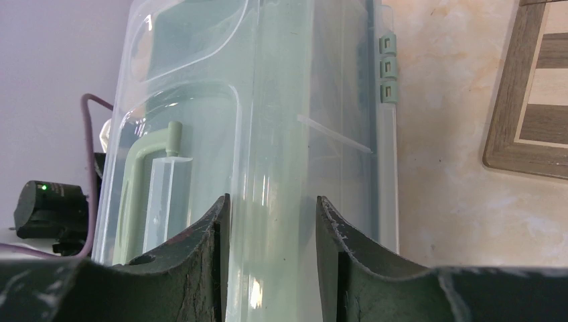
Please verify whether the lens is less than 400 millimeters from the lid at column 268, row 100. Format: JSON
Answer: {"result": true}
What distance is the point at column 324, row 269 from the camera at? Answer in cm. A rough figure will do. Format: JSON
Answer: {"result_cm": 11}
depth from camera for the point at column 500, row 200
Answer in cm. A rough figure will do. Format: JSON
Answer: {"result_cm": 26}
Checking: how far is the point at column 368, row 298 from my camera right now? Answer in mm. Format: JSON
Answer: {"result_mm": 56}
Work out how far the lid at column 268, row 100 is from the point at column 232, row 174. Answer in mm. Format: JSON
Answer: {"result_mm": 50}
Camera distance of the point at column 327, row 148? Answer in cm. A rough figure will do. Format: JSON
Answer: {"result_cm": 18}
